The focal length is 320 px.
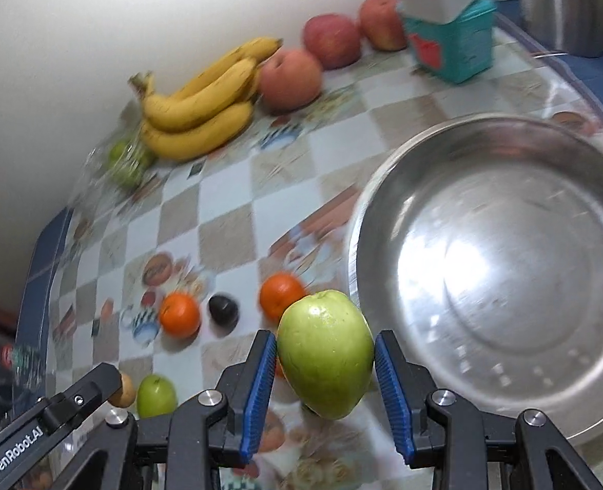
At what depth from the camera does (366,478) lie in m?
0.16

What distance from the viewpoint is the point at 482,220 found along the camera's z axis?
19.8cm

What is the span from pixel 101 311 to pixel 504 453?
0.42 metres

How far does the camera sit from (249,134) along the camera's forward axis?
352mm

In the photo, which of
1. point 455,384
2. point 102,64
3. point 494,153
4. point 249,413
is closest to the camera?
point 249,413

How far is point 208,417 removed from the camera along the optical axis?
69 mm

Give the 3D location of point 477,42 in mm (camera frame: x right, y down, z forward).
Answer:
(162, -196, 220)

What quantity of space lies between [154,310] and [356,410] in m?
0.22

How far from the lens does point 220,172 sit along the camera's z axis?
0.34 m

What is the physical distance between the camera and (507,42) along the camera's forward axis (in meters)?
0.26

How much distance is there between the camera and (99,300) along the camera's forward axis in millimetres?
352

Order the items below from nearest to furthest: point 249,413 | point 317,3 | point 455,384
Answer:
point 249,413
point 455,384
point 317,3

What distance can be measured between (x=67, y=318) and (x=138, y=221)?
0.20 m

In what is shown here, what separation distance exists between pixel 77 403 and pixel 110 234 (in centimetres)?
33.8

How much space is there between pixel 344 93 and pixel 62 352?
52.3cm

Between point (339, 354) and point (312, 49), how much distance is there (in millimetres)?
351

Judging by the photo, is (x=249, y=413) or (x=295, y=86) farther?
(x=295, y=86)

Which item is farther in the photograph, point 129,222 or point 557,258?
point 129,222

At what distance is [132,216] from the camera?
1.261 feet

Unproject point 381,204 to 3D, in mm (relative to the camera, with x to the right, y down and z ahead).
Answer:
(55, -28, 210)

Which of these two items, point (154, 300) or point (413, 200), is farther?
point (154, 300)

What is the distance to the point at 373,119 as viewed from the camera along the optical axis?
279 mm

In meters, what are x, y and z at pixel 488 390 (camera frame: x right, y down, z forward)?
(0.111, 0.087, 0.150)
